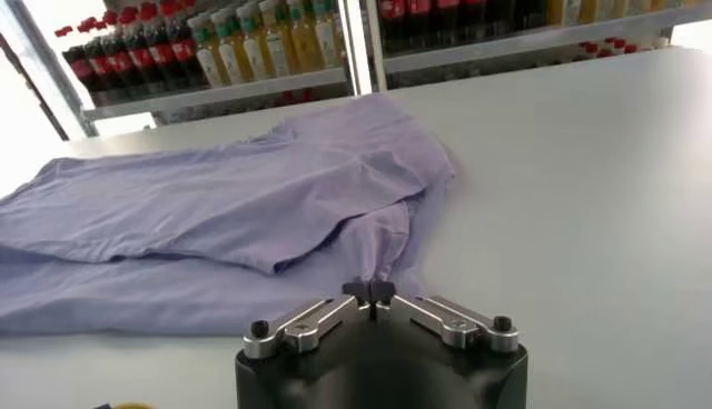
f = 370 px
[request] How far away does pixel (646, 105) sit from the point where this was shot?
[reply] I'd estimate 38 centimeters.
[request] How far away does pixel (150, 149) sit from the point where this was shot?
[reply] I'd estimate 55 centimeters.
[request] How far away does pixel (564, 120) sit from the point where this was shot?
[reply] I'd estimate 39 centimeters.
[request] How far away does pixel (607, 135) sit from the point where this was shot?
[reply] I'd estimate 35 centimeters.
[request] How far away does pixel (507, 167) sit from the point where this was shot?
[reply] I'd estimate 34 centimeters.
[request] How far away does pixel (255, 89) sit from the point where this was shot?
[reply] I'd estimate 108 centimeters.
